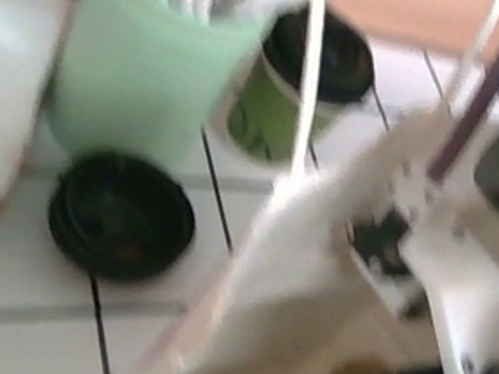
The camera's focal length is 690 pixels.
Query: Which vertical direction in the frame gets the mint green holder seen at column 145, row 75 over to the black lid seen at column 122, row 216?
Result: down
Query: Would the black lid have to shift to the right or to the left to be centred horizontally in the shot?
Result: right
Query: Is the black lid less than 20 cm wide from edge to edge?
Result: Yes.
